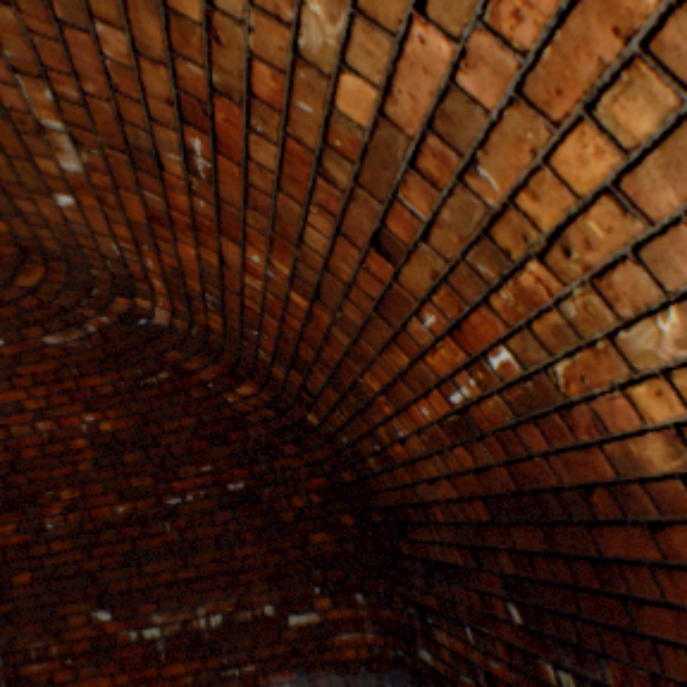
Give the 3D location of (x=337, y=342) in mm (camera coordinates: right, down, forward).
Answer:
(-39, 15, 2702)

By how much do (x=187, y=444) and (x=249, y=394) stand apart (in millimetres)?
698

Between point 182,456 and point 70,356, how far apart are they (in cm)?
107

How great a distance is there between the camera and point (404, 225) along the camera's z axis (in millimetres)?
1702

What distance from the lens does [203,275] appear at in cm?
301

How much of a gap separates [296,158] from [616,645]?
4.61 ft

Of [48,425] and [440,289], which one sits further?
[48,425]

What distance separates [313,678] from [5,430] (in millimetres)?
2702

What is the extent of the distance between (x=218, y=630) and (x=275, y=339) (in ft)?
9.11

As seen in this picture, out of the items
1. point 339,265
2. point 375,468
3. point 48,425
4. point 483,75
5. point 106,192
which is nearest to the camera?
point 483,75

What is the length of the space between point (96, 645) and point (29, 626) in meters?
0.49

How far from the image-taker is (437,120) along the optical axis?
4.41ft

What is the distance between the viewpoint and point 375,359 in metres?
2.53

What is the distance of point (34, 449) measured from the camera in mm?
4650

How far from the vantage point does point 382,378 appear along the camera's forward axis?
261cm

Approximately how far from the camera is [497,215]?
4.68 ft

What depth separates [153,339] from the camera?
4.21 metres

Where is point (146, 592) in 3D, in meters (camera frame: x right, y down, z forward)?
(-1.39, 1.76, 5.02)

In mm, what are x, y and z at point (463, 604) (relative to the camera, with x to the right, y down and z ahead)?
(488, 1111, 3195)

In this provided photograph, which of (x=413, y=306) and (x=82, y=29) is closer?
(x=82, y=29)

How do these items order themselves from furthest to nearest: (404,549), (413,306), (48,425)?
(48,425) → (404,549) → (413,306)

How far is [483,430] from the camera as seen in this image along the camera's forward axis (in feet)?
7.08

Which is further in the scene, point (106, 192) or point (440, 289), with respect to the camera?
point (106, 192)
